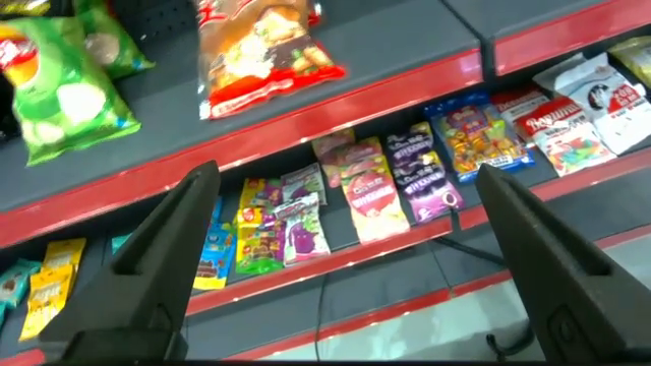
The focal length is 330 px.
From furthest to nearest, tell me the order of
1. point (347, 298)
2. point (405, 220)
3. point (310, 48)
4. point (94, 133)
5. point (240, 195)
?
point (347, 298) > point (240, 195) > point (405, 220) > point (94, 133) > point (310, 48)

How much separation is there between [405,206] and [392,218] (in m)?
0.041

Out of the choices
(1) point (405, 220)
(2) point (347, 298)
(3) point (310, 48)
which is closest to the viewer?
(3) point (310, 48)

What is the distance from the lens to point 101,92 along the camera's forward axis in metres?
0.437

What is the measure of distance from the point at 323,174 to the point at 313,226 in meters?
0.158

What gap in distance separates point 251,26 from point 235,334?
37.14 inches

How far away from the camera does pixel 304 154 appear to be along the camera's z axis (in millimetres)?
867

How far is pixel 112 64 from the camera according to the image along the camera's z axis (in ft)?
1.679

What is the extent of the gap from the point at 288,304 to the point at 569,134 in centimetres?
87.6

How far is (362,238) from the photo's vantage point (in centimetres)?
72.8

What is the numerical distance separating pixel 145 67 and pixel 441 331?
1.007m

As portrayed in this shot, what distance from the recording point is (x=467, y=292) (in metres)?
1.025

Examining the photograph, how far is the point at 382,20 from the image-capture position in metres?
0.455

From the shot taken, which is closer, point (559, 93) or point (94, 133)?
point (94, 133)

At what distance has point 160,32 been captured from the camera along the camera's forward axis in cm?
57.4

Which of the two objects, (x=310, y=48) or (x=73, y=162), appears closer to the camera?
(x=310, y=48)

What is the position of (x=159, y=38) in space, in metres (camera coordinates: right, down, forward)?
(-0.286, -0.262, 0.577)

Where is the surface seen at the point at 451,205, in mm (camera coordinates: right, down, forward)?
(267, 35, 713)

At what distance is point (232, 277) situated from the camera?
748 mm

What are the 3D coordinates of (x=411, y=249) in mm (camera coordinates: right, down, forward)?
(278, 194, 1083)

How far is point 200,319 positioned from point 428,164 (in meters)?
0.864

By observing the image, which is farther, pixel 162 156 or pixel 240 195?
pixel 240 195

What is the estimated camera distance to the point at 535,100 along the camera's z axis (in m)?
0.793
